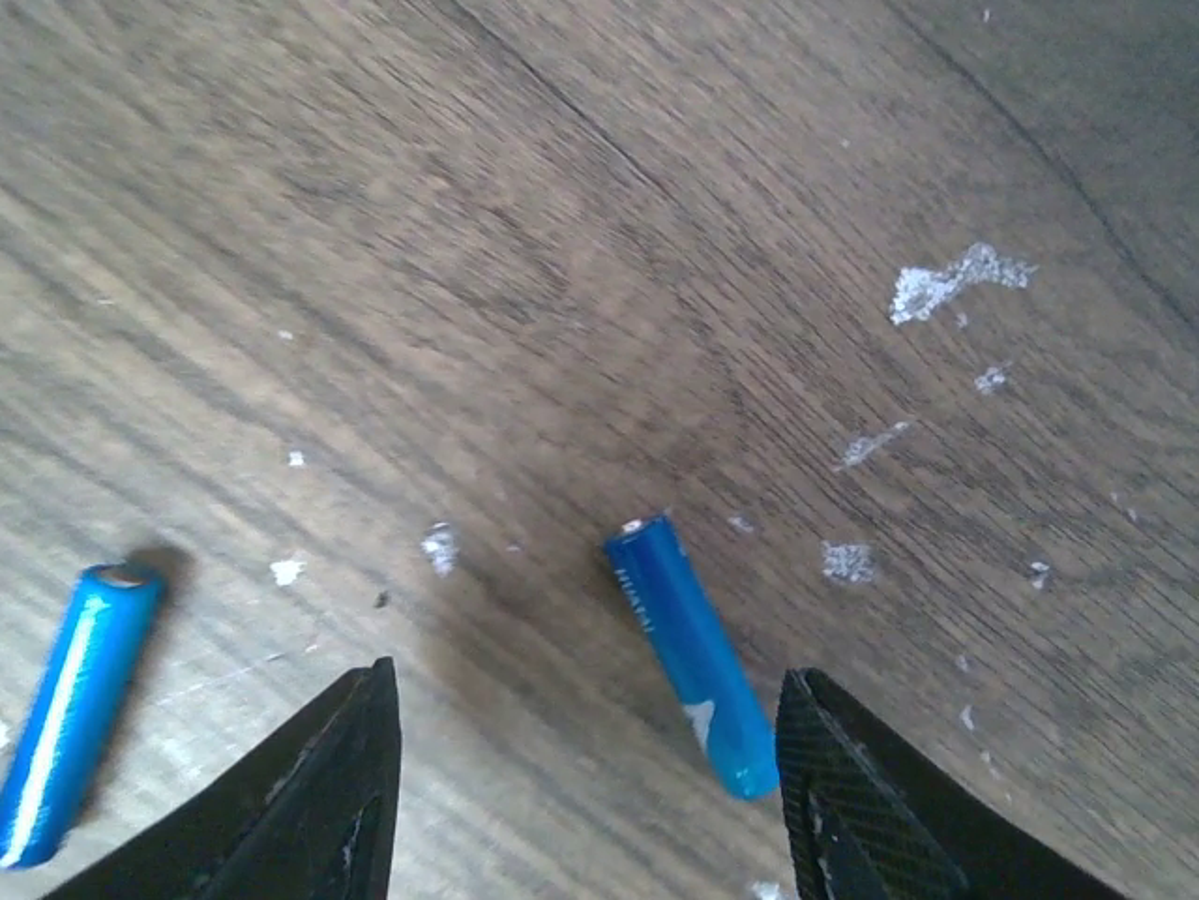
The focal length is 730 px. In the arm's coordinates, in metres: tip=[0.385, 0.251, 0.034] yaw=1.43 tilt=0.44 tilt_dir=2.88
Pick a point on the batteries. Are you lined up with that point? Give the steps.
Batteries: pixel (688, 657)
Going straight down, the gripper lands at: (600, 671)
Error right in the picture: about 0.012 m
Error up in the picture: about 0.005 m
Picture right, in the arm's axes = (cos(yaw), sin(yaw)) = (cos(1.43), sin(1.43)) = (0.140, 0.990)
Picture up, in the arm's axes = (-sin(yaw), cos(yaw)) = (-0.990, 0.140)
Move = error right * picture right + error up * picture up = 0.012 * (0.140, 0.990) + 0.005 * (-0.990, 0.140) = (-0.003, 0.013) m
Goal = tip + move = (0.385, 0.251) + (-0.003, 0.013) = (0.382, 0.264) m
Distance to move = sqrt((-0.003)^2 + 0.013^2) = 0.013 m
Lined up (within 0.02 m)? 0.013 < 0.02, so yes
